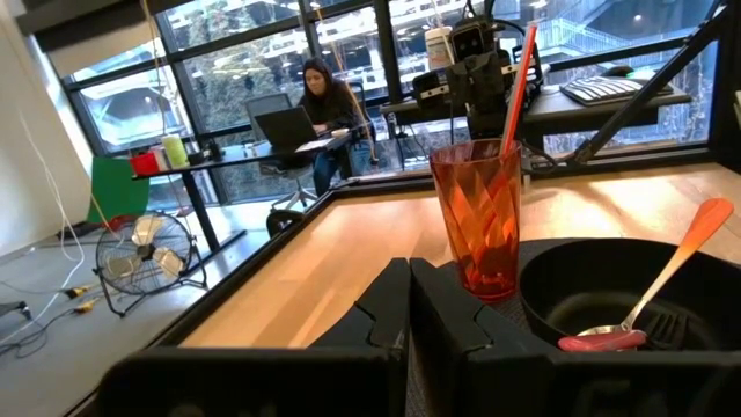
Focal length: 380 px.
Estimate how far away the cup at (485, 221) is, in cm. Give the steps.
Real size ≈ 7.1 cm
Opposite edges: (445, 221), (518, 221)
Apparent size = 518 - 445 = 73 px
Depth = focal length × real size / apparent size = 380 × 7.1 / 73 = 37.0 cm
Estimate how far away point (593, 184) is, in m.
0.64
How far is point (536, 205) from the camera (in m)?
0.61
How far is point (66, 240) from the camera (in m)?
3.98
